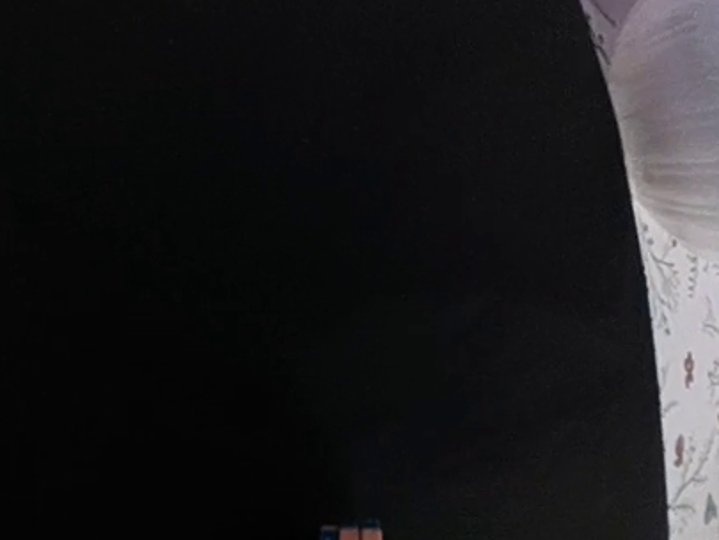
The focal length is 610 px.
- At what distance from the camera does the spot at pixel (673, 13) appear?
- 15.8 centimeters
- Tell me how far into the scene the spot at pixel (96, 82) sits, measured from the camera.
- 8.3 centimeters
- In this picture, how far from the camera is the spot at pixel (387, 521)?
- 11.1 centimeters
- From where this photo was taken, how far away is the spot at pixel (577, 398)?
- 15.0 centimeters
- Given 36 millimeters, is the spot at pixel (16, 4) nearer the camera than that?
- no
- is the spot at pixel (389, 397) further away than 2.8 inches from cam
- yes
